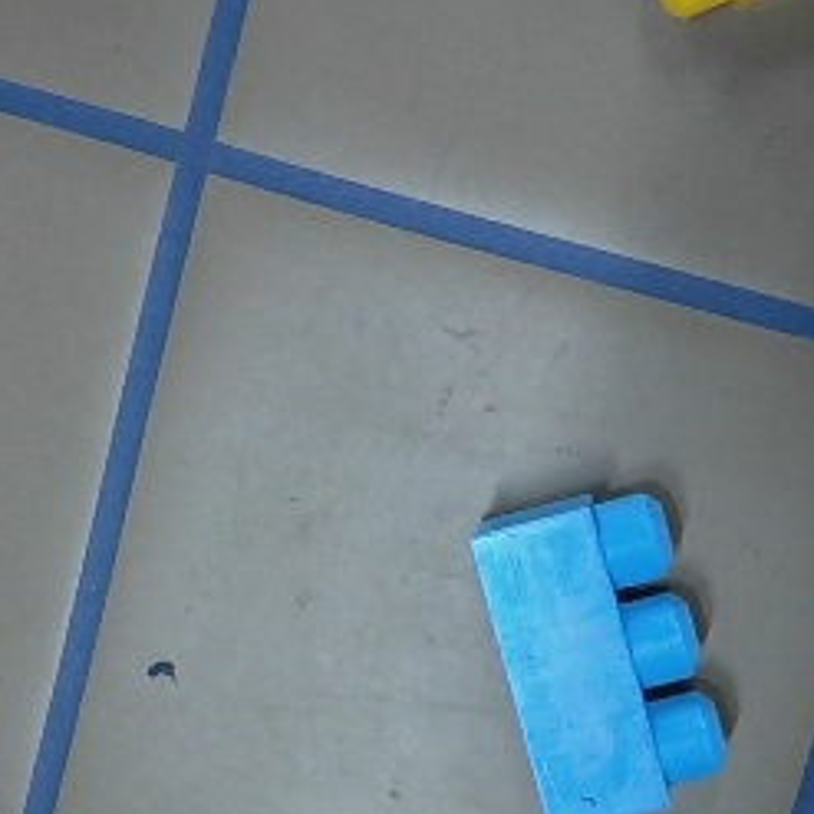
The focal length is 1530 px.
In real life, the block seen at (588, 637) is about 9.7 centimeters long.
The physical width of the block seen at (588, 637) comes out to 5.7 centimeters.
